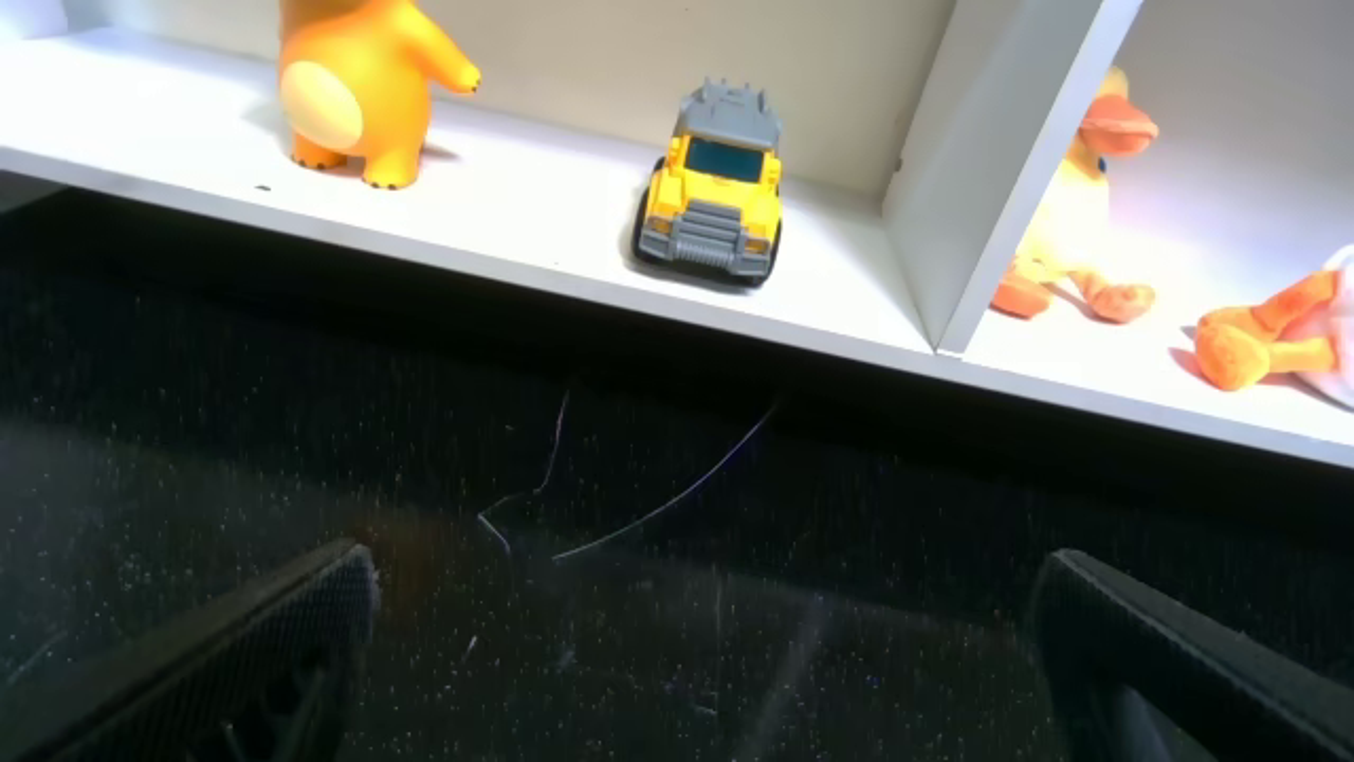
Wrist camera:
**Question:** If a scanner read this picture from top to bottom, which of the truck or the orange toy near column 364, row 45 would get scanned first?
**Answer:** the orange toy

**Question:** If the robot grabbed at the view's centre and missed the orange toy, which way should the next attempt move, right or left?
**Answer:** left

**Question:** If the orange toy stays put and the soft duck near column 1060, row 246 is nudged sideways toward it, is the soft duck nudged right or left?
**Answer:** left

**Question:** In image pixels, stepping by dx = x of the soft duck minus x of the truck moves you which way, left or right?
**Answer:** right

